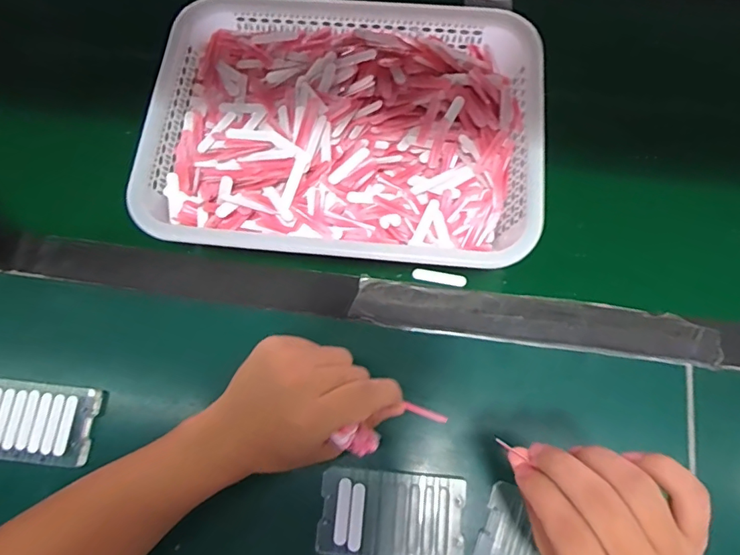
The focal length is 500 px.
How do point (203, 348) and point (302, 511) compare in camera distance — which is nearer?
point (302, 511)

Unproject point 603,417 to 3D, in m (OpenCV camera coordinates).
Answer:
(0.213, 0.128, 0.453)

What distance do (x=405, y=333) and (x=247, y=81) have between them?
30.0 centimetres

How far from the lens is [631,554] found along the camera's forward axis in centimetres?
24.4

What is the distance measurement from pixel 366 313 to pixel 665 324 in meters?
0.279

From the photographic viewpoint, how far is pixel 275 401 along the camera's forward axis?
0.306 m

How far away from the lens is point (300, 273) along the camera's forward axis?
497 millimetres

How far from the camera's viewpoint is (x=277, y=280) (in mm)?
498

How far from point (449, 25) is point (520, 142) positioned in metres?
0.144

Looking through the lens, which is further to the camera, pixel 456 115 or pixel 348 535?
pixel 456 115

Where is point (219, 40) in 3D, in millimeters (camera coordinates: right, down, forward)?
(-154, -242, 513)

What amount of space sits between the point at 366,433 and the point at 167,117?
34.6 cm

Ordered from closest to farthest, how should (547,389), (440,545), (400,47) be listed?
(440,545) < (547,389) < (400,47)

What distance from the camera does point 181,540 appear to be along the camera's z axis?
1.407ft

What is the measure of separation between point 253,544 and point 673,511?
33.4 cm

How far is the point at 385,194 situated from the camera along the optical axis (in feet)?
1.583

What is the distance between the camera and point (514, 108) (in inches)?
19.30

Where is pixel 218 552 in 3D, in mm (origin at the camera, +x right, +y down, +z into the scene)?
(-131, 236, 432)

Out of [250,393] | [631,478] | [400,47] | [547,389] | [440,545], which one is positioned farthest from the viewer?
[400,47]

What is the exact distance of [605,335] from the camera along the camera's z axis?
0.462m

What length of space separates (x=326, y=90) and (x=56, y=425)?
1.291ft

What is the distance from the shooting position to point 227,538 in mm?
436
